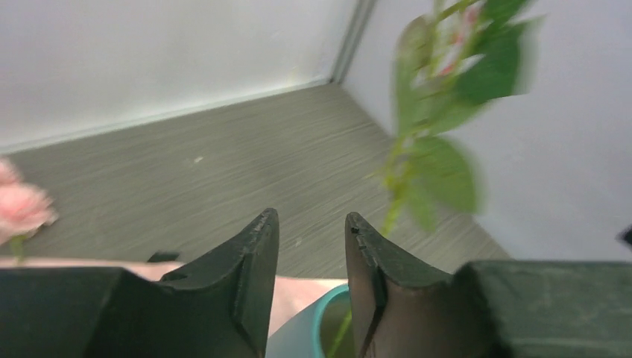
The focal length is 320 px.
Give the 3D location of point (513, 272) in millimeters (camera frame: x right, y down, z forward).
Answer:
(21, 10, 34)

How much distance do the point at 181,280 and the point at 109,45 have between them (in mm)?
501

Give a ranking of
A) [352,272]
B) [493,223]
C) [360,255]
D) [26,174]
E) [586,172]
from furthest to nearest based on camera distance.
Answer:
[493,223]
[586,172]
[26,174]
[352,272]
[360,255]

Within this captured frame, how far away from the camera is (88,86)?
465 mm

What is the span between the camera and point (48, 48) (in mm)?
404

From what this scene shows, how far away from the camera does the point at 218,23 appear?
0.52 m

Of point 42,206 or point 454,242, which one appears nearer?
point 42,206

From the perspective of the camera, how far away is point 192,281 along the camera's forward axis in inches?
2.69

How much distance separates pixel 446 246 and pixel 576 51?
339 mm

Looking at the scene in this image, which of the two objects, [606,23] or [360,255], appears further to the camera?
[606,23]

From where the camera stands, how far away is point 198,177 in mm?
499

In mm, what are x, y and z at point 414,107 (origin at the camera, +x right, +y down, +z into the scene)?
(40, -30, 130)

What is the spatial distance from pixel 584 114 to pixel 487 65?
472mm

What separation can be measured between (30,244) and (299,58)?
54.7cm

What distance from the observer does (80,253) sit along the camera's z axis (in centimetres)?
38.5

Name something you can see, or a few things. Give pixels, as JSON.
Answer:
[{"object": "green stem", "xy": [395, 201]}]

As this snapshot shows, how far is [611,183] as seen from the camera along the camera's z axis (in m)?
0.46

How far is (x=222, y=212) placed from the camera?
0.47 m
